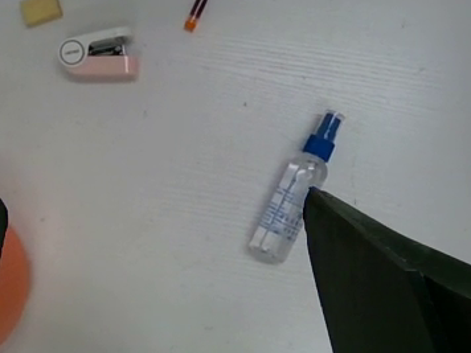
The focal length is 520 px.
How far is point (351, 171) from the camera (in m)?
0.446
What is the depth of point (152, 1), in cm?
46.6
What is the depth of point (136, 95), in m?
0.462
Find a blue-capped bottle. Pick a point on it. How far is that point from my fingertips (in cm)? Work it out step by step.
Where the fingertips would meet: at (153, 204), depth ≈ 14.9 cm
Blue-capped bottle: at (306, 172), depth ≈ 44.7 cm
Forward = object depth − fingertip depth = 44.7 − 14.9 = 29.8 cm
Right of the fingertips ≈ 12.0 cm
Down from the fingertips ≈ 1.1 cm
Distance = √(forward² + right² + down²) = √(29.8² + 12.0² + 1.1²) = 32.1 cm
